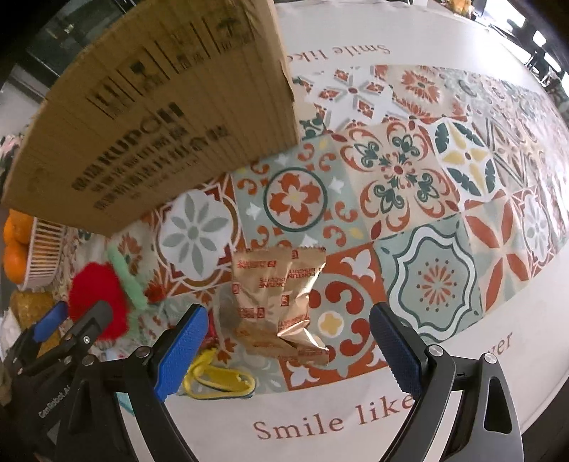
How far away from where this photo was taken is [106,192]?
0.400ft

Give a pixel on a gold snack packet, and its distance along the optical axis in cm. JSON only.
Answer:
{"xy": [281, 299], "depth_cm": 12.8}

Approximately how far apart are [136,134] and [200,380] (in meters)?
0.176

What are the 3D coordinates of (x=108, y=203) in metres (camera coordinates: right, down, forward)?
(-0.150, -0.035, 0.135)

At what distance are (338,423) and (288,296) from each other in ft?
0.431

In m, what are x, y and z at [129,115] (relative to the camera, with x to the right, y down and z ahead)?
(-0.082, -0.067, 0.076)

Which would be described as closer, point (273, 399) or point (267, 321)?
point (267, 321)

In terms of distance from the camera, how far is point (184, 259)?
6.92 inches

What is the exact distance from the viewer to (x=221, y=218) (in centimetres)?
17.5

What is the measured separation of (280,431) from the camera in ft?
0.472

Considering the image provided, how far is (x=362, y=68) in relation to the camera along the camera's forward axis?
178mm

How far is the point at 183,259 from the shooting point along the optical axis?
0.176 metres

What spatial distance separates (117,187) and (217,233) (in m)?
0.093

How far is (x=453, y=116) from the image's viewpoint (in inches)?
6.15

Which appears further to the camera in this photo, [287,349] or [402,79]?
[402,79]

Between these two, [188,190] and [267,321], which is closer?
[267,321]

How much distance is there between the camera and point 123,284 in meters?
0.149

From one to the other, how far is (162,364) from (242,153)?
0.483 ft
